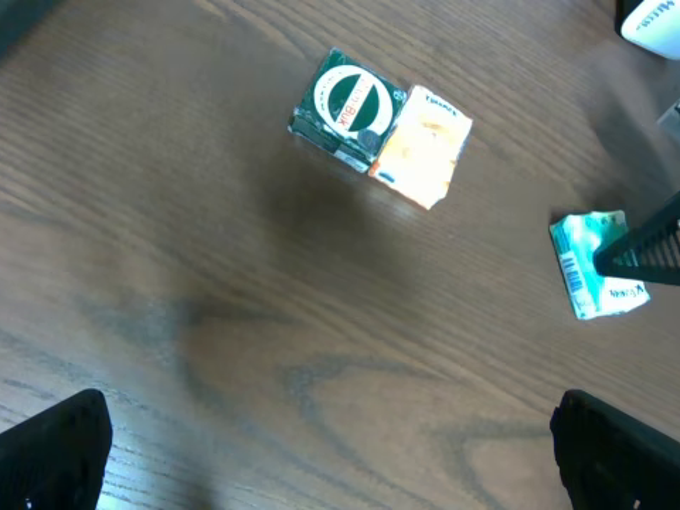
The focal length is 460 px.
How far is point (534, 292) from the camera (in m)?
0.346
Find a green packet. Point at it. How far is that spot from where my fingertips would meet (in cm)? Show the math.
Where the fingertips would meet: at (322, 419), depth ≈ 9.5 cm
Green packet: at (347, 111), depth ≈ 30.6 cm
Forward = object depth - fingertip depth = 30.6 - 9.5 = 21.1 cm
Right of the fingertips ≈ 1.4 cm
Down from the fingertips ≈ -13.0 cm
Straight-line distance = sqrt(forward^2 + right^2 + down^2) = sqrt(21.1^2 + 1.4^2 + (-13.0)^2) = 24.8 cm
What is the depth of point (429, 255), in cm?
32.7
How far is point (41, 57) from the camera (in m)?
0.280
